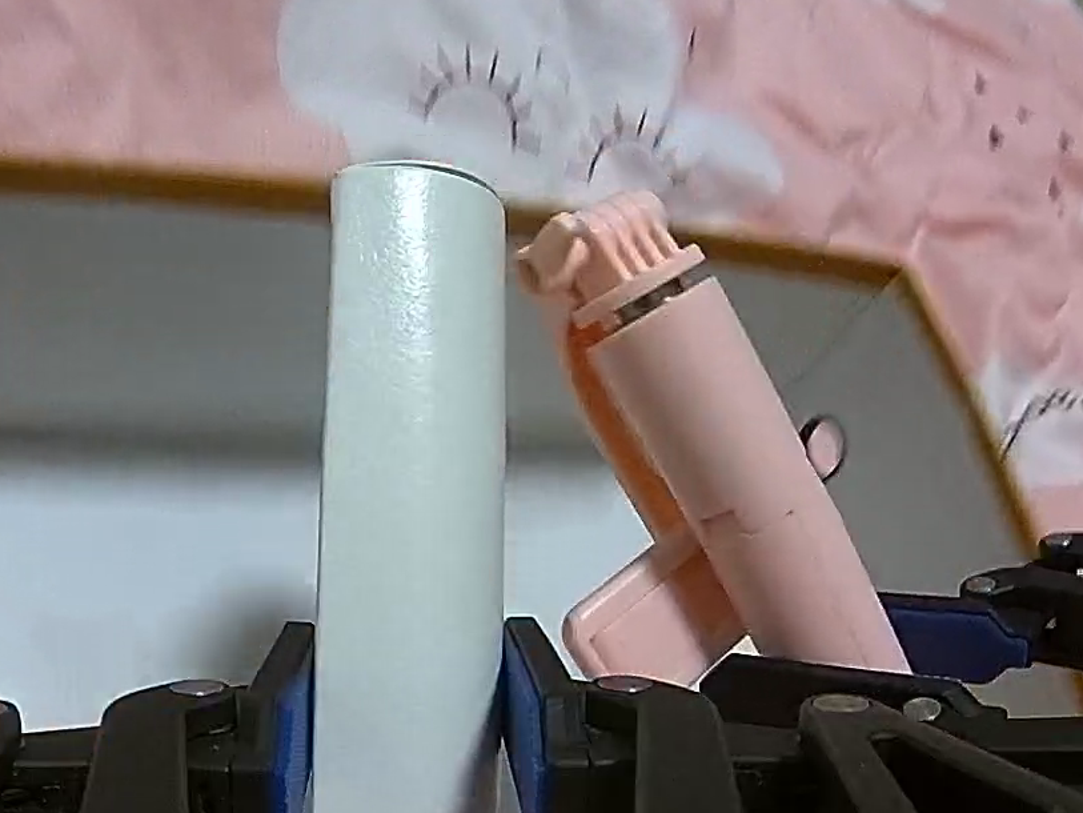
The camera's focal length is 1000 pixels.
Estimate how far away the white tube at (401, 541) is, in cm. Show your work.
Actual size ≈ 2.5 cm
Endpoints: (319, 539), (504, 544)
Size in pixels = √((504 − 319)² + (544 − 539)²) = 185 px
Distance from the camera = focal length × actual size ÷ size in pixels = 1000 × 2.5 ÷ 185 = 13.5 cm
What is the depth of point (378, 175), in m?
0.143
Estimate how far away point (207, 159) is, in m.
0.331
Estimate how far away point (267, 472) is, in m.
0.310
